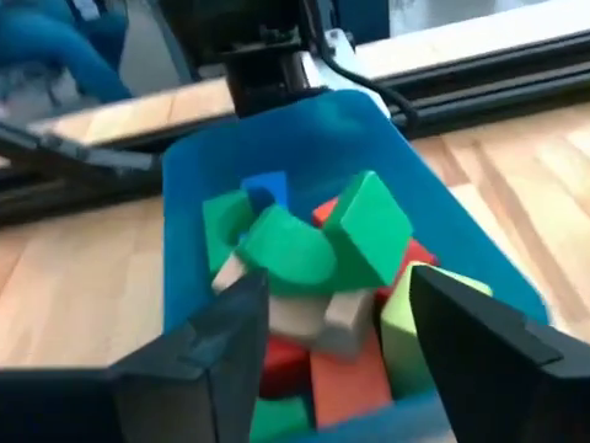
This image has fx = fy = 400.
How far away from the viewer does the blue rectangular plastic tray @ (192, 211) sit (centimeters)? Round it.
23 centimeters
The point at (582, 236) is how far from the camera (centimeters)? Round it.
22 centimeters
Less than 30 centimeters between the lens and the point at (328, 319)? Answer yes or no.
Yes
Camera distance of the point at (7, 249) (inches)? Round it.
12 inches
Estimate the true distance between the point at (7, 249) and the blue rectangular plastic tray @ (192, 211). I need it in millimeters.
184 millimeters
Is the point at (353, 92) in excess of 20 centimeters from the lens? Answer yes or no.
Yes
